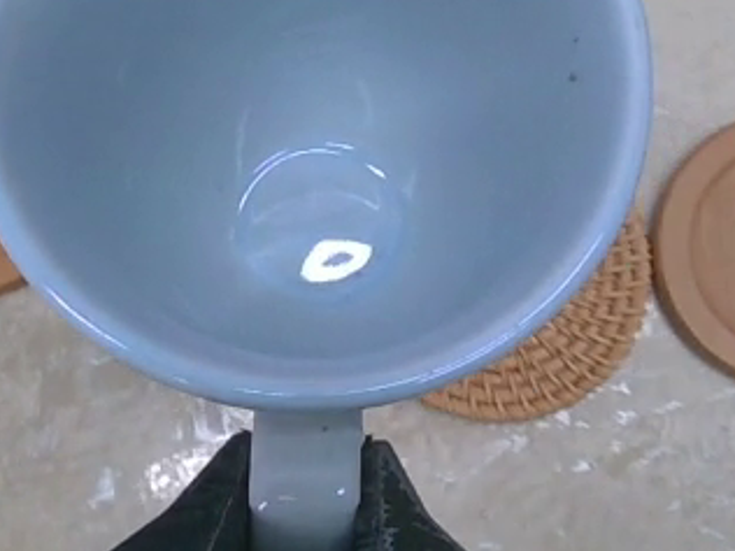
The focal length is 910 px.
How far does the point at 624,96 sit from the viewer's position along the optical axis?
0.11 m

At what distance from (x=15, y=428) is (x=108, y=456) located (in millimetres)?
34

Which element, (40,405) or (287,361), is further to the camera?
(40,405)

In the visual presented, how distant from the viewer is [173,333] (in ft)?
0.36

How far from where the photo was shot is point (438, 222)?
15.2 centimetres

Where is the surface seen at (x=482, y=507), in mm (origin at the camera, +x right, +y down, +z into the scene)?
(36, 73, 284)

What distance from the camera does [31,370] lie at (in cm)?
30.7

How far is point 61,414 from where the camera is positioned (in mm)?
303

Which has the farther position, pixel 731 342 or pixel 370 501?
pixel 731 342

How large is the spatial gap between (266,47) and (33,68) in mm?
42

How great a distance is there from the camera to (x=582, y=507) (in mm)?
281

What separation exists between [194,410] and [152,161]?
6.81 inches

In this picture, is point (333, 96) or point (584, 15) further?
point (333, 96)

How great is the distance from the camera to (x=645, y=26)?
11.5 cm

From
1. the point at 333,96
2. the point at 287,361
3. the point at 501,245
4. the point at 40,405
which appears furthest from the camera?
the point at 40,405

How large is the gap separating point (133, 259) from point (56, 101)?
23 millimetres

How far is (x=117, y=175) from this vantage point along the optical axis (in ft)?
0.43

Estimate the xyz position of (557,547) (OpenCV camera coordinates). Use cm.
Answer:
(5.9, 8.5, 27.9)

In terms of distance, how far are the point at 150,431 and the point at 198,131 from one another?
0.17 metres

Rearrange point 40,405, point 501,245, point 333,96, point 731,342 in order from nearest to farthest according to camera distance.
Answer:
point 501,245 < point 333,96 < point 731,342 < point 40,405

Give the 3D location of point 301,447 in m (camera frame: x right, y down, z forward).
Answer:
(-0.008, 0.022, 0.115)

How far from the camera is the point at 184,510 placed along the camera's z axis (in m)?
0.10
